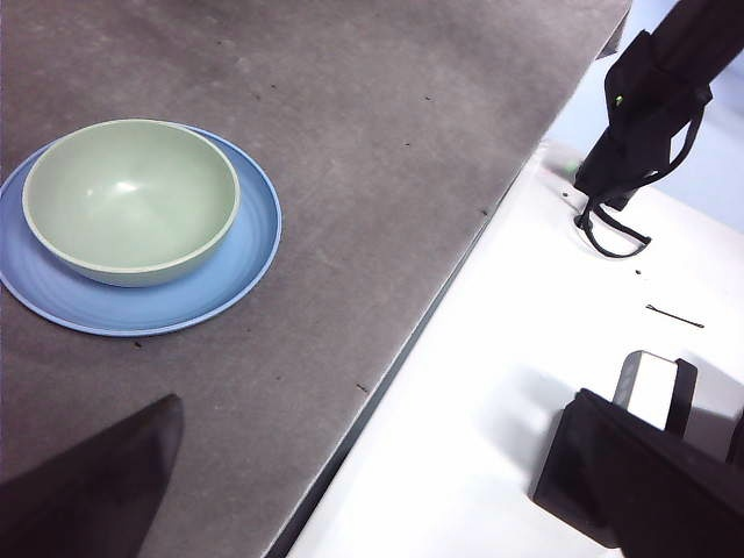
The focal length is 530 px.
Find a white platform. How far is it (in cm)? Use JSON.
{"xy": [541, 319], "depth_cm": 45.2}
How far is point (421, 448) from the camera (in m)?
0.37
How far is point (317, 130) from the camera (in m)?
0.52
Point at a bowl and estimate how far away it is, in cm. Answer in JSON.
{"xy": [133, 200], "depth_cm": 43.0}
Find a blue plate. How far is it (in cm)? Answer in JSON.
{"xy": [78, 302], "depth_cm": 37.1}
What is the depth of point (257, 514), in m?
0.32
